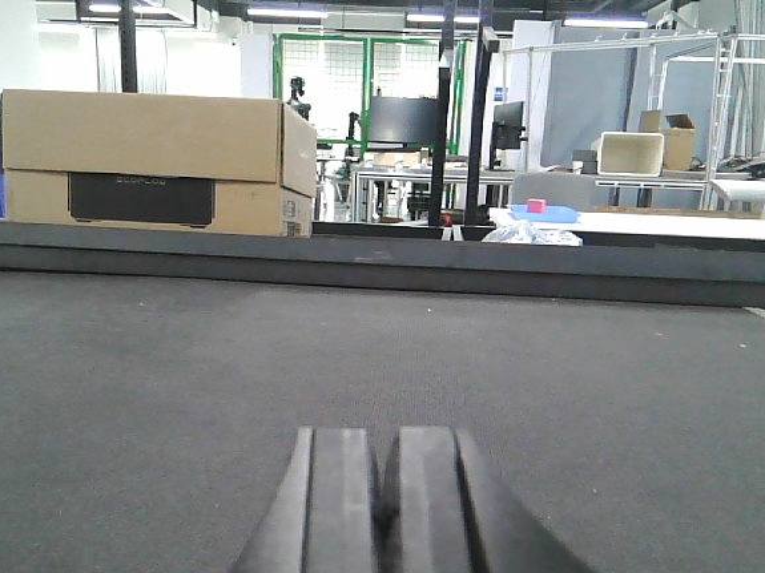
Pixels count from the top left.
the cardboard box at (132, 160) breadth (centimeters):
20.8
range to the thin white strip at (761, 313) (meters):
0.967
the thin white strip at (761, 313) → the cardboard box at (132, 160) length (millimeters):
988
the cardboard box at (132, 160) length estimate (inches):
19.9
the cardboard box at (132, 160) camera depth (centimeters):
107.1
